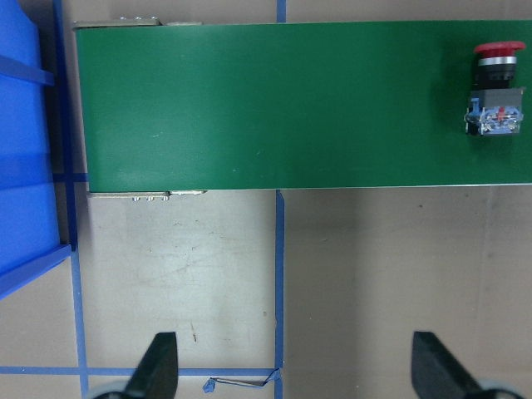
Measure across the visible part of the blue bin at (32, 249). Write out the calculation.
Actual size ≈ 25.8 cm
Edges: (35, 26), (35, 278)
Size in the image = 278 - 26 = 252 px
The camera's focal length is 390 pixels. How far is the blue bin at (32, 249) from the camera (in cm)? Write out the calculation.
Distance = focal length * actual size / size in the image = 390 * 25.8 / 252 = 39.9 cm
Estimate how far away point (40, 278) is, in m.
0.452
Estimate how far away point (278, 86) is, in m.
0.357
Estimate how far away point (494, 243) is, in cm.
44.5
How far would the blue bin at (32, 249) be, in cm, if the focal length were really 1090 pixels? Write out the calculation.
Distance = focal length * actual size / size in the image = 1090 * 25.8 / 252 = 111.6 cm
